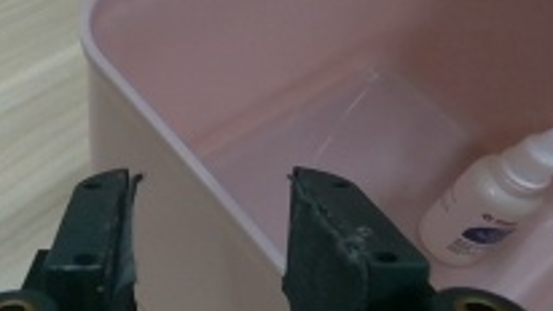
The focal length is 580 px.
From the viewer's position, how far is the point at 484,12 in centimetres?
30.0

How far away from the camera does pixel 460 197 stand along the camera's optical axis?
0.875 feet

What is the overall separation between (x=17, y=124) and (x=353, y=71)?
189 millimetres

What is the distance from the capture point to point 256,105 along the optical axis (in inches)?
12.10

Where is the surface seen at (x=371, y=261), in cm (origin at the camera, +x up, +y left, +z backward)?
(-1.3, -1.2, -7.6)

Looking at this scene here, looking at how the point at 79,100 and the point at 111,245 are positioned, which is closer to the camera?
the point at 111,245

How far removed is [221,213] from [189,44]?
4.47 inches

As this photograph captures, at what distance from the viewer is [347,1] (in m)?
0.299

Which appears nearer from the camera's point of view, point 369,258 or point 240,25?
point 369,258

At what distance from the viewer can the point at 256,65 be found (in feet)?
0.905

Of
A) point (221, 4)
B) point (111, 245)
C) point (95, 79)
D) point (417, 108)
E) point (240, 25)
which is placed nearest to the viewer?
point (111, 245)

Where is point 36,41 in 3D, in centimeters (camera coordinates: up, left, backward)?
(6.3, 13.2, -30.5)

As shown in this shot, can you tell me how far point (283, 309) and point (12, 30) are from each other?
25.6 centimetres

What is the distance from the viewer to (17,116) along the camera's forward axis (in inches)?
10.81

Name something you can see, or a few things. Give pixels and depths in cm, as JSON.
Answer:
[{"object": "small white dropper bottle", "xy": [492, 199], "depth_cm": 25.7}]

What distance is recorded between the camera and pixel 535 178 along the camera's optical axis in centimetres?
24.6

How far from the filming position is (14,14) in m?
0.312
